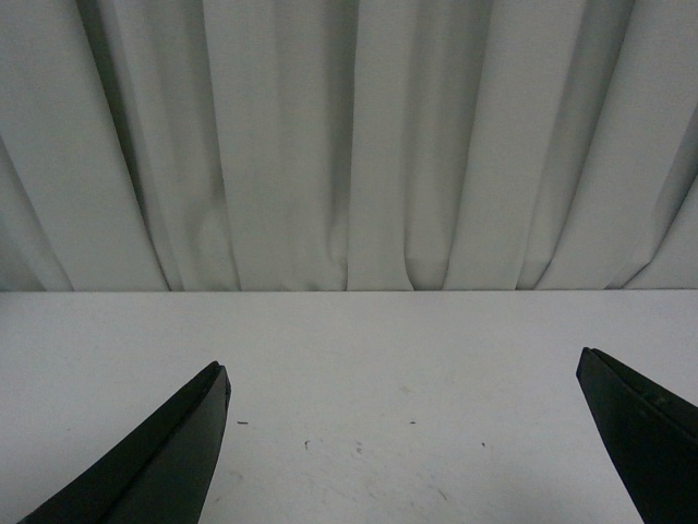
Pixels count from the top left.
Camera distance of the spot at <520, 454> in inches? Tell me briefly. It's about 15.0in away.
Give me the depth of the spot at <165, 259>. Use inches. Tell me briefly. Somewhere near 23.0in.
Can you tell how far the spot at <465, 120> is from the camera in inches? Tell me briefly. The depth is 18.5in.
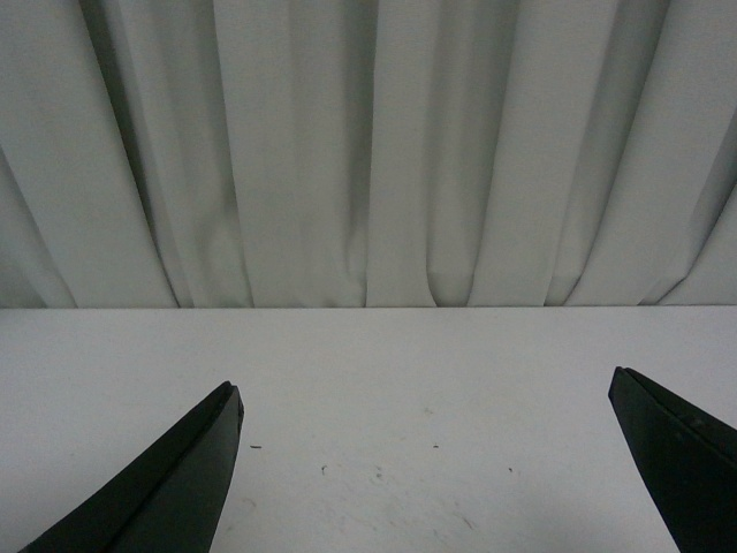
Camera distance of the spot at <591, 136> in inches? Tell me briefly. It's about 18.3in away.
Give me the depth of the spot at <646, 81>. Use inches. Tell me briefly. Somewhere near 16.8in.
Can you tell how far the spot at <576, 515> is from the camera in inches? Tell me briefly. The depth is 13.8in.
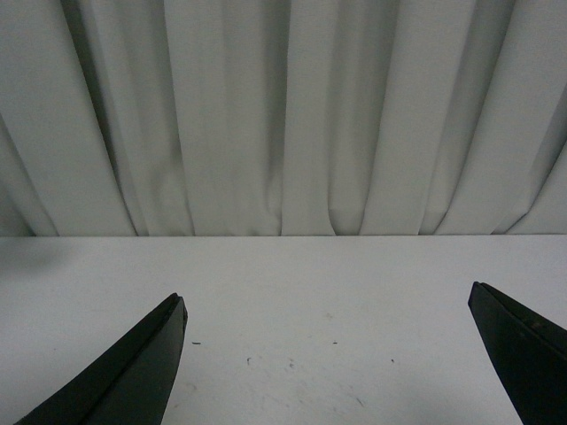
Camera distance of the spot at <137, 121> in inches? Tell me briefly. It's about 18.6in away.
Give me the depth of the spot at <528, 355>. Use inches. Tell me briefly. Somewhere near 3.1in.
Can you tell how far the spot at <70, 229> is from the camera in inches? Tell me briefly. The depth is 23.9in.
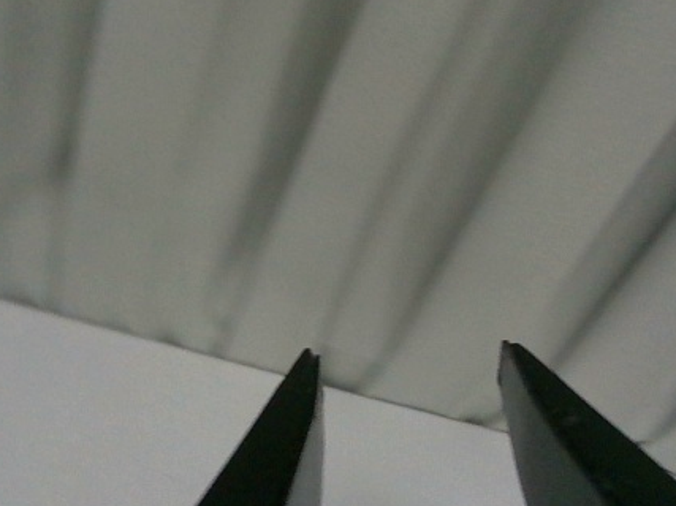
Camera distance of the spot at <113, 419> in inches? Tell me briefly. It's about 19.1in away.
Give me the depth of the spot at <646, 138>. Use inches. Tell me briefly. Somewhere near 14.9in.
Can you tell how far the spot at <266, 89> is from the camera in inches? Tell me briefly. The depth is 15.4in.
